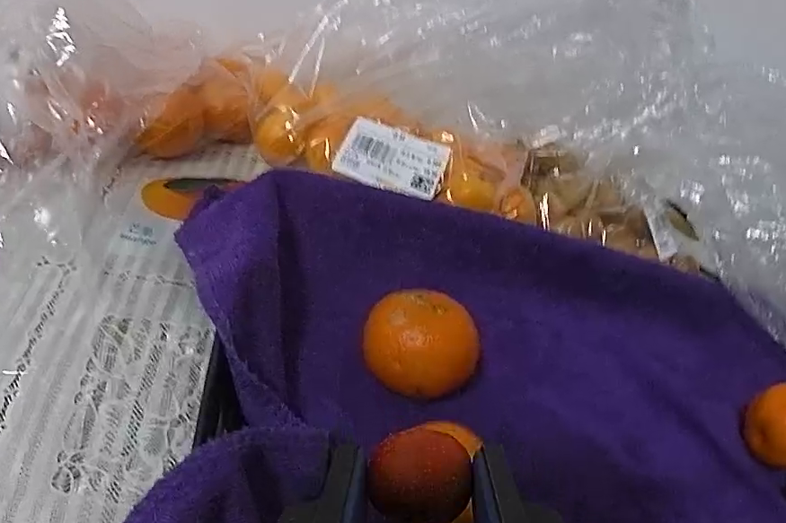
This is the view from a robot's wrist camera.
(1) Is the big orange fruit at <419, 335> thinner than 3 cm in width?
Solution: nope
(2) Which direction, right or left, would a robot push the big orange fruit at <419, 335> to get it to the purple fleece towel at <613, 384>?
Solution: right
